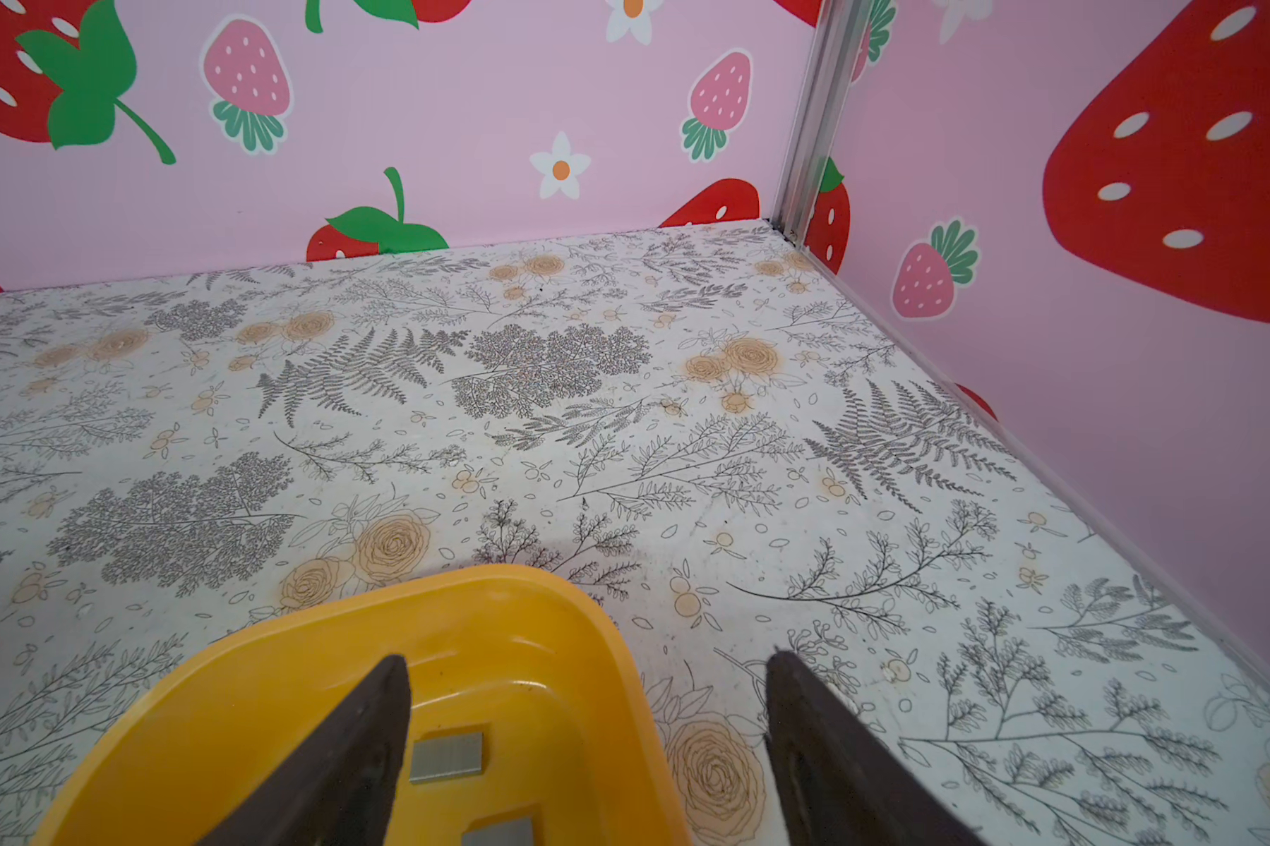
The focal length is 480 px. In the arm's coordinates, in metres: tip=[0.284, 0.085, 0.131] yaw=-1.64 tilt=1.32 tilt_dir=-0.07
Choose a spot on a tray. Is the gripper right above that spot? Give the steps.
Tray: pixel (286, 696)
Going straight down, the gripper lands at: (592, 818)
Offset right in the picture ≈ -0.110 m
Offset up in the picture ≈ 0.028 m
Picture right, in the arm's axes = (cos(yaw), sin(yaw)) = (cos(-1.64), sin(-1.64)) = (-0.069, -0.998)
Picture up, in the arm's axes = (-sin(yaw), cos(yaw)) = (0.998, -0.069)
Move = offset right · picture right + offset up · picture up = -0.110 · (-0.069, -0.998) + 0.028 · (0.998, -0.069) = (0.036, 0.108) m
Target = tip + move = (0.284, 0.085) + (0.036, 0.108) = (0.320, 0.193) m
Distance to move = √(0.036² + 0.108²) = 0.114 m
Lined up (within 0.02 m)? 0.114 ≥ 0.02, so no
